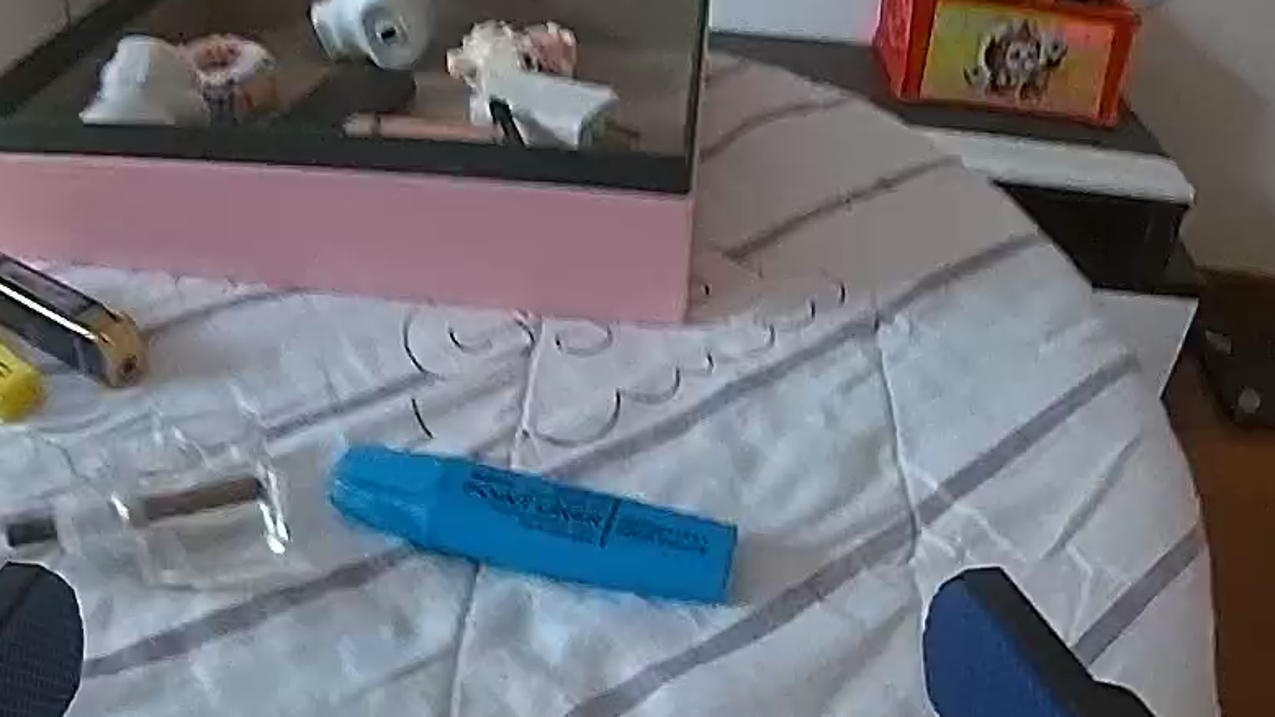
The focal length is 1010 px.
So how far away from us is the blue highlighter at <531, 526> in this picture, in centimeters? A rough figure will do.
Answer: That's 23cm.
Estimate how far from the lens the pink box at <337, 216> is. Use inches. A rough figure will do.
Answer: Around 13in.
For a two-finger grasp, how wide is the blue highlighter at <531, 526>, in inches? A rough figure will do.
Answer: About 1in.
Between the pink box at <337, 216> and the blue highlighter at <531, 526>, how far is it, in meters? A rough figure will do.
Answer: approx 0.13m
